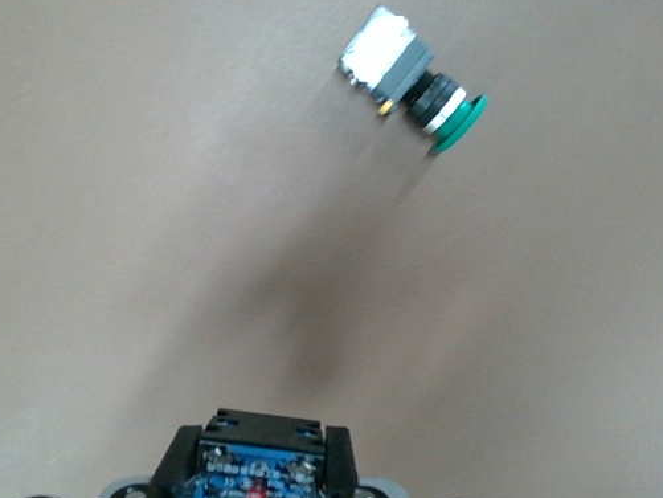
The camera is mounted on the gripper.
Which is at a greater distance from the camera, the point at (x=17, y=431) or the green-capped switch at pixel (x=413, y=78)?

point at (x=17, y=431)

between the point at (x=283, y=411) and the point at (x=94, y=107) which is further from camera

point at (x=283, y=411)

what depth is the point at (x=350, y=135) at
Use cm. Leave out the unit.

30.2

